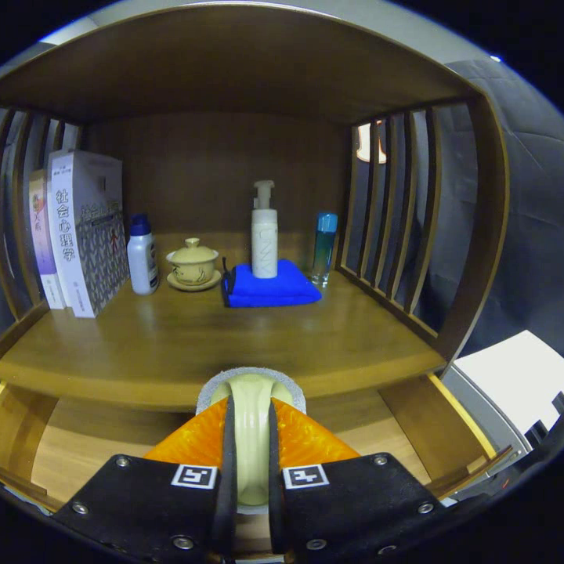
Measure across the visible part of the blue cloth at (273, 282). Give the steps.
Actual size ≈ 13.0 cm
Edge pixels: (223, 286), (308, 280)
Size in the image = √((308 - 223)² + (286 - 280)²) = 85 px
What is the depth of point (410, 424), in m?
0.237
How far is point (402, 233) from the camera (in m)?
0.313
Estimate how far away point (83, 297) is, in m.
0.285
